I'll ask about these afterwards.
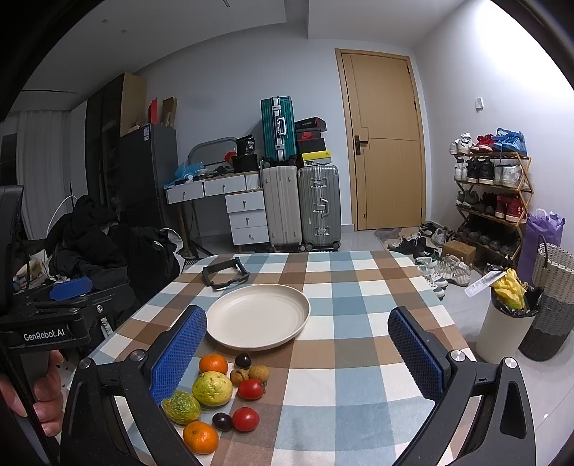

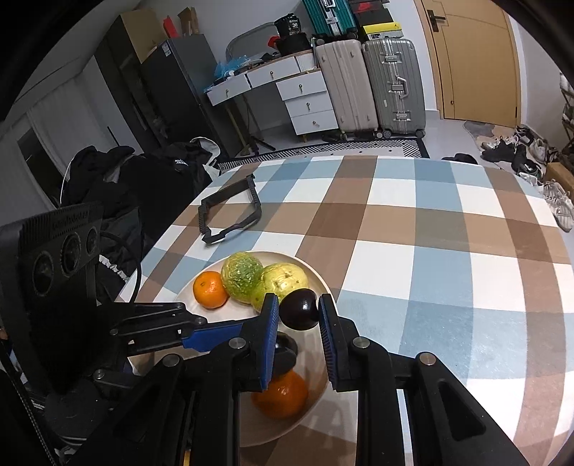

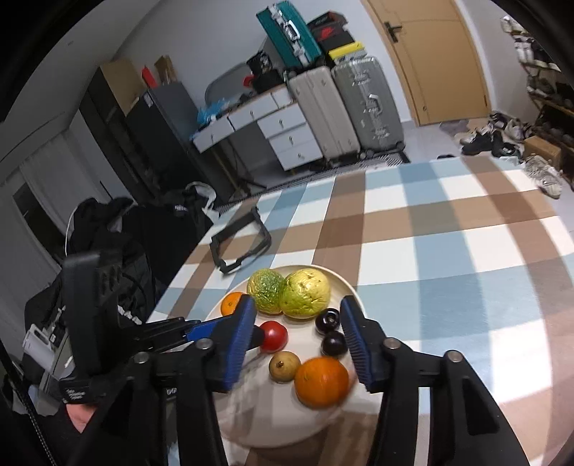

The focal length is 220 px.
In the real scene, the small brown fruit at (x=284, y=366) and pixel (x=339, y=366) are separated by 49 millimeters, point to point.
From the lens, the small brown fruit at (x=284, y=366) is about 163 millimeters away.
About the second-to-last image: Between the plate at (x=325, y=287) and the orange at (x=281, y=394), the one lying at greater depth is the plate.
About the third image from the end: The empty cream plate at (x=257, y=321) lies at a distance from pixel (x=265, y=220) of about 1597 millimeters.
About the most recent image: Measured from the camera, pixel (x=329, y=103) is 1273 millimeters away.
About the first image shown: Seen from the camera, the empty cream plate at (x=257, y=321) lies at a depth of 390 millimeters.
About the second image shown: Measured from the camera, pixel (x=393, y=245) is 218 millimeters away.
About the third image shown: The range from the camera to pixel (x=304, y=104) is 1317 millimeters.
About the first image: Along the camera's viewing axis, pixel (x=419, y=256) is 1474 millimeters out.
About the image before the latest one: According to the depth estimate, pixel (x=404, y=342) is 151 millimeters from the camera.
